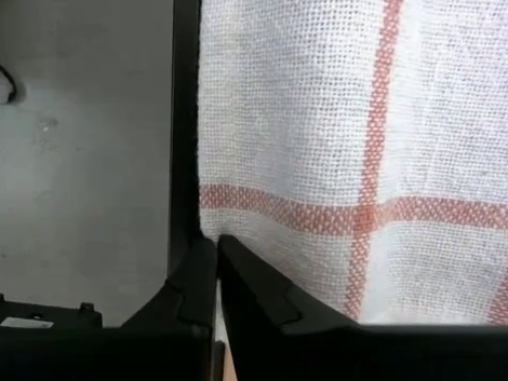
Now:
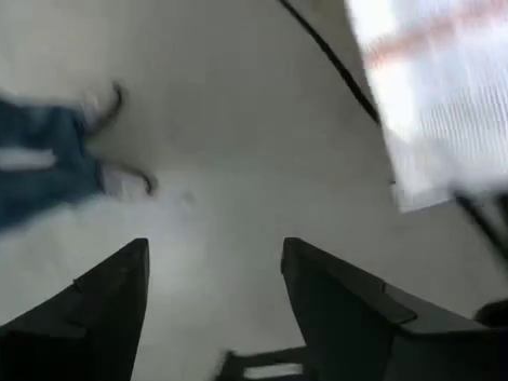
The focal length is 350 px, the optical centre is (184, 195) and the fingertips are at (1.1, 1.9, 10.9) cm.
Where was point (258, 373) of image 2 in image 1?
[13, 322]
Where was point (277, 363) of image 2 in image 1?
[35, 316]
